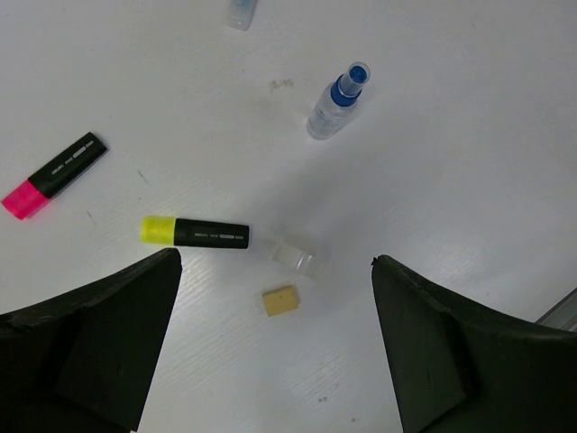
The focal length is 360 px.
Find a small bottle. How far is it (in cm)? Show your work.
Location: (337, 103)
Endpoints: (323, 92), (354, 109)
Size in pixels = sqrt((354 - 323)^2 + (109 - 92)^2) = 35 px
Real size: about 3.0 cm
Distance = focal length * real size / size in pixels = 360 * 3.0 / 35 = 30.9 cm
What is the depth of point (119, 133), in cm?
35.7
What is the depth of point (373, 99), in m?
0.393
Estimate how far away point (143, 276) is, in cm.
11.4
